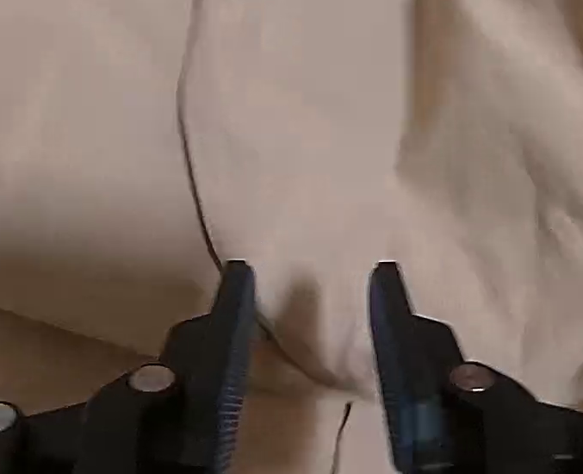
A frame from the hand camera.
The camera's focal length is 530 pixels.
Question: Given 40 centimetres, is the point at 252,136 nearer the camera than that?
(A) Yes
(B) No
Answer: A

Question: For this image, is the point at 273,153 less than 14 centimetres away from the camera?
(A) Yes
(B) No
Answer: B

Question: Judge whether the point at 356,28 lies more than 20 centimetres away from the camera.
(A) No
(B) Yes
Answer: B

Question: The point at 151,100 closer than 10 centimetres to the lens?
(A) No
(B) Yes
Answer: A

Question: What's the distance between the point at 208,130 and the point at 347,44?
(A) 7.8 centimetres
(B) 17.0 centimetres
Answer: A

